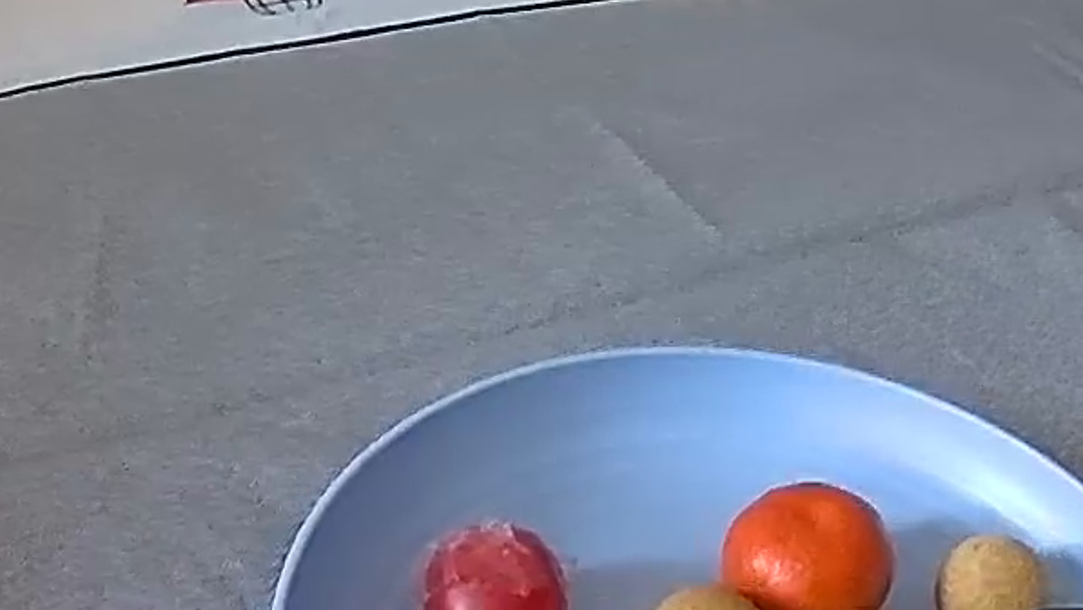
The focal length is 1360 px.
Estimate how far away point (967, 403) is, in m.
0.381
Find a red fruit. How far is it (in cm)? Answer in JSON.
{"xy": [487, 585], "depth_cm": 27.3}
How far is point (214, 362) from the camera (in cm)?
36.6
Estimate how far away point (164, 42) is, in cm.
52.4
